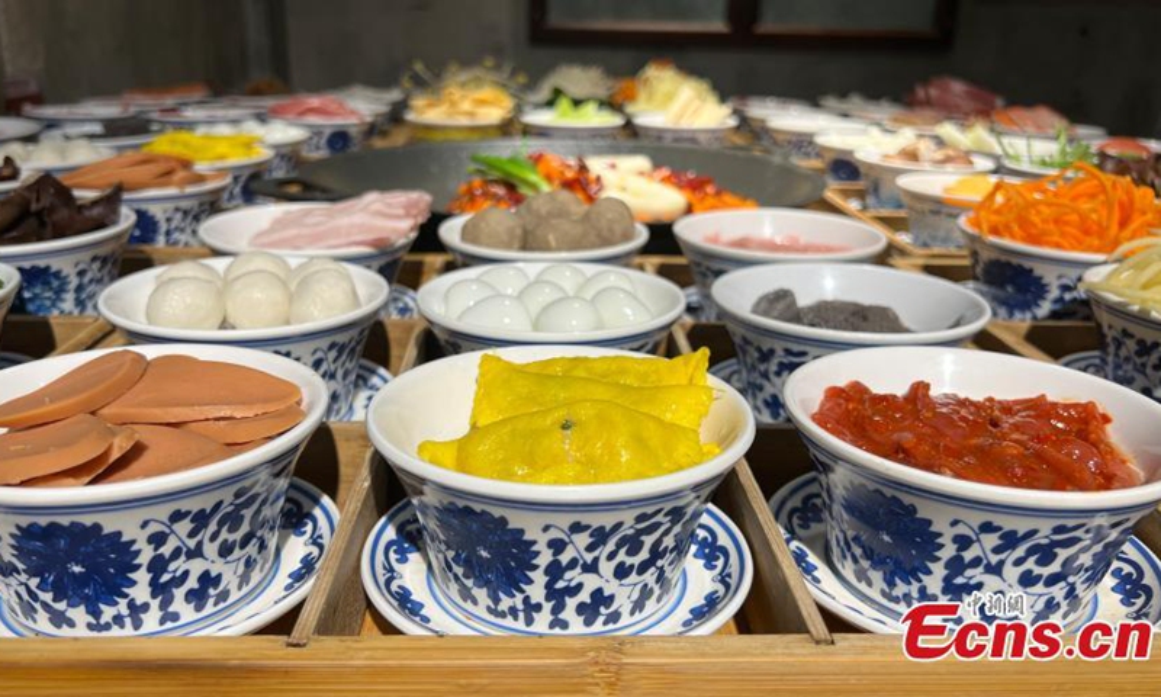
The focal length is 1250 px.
**Question:** How wide is the blue and white porcelain bowl @ column 547, row 523 from the gripper's point of view?
**Answer:** 10.2 cm

**Question:** What distance separates the blue and white porcelain bowl @ column 547, row 523 from the camera?
**Answer:** 37.4 cm

**Question:** Longest visible extent of the red pickled chili?
**Answer:** 11.1 cm

**Question:** How far would I have to move to get from the blue and white porcelain bowl @ column 547, row 523 to the yellow folded food @ column 573, row 446 in a straight line?
**Answer:** 2.7 cm

